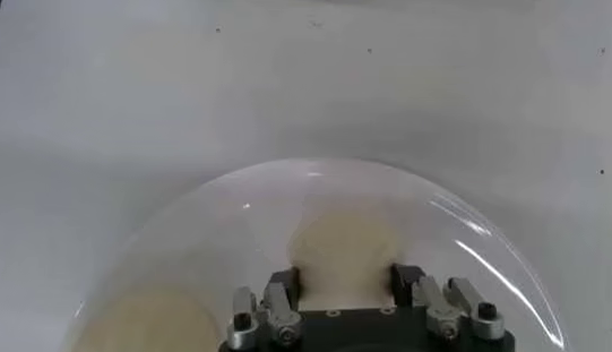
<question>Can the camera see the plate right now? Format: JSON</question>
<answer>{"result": true}</answer>
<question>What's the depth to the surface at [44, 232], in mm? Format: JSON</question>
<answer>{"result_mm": 252}</answer>
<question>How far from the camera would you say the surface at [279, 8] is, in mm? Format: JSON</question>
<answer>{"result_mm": 280}</answer>
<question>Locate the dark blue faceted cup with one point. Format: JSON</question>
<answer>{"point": null}</answer>
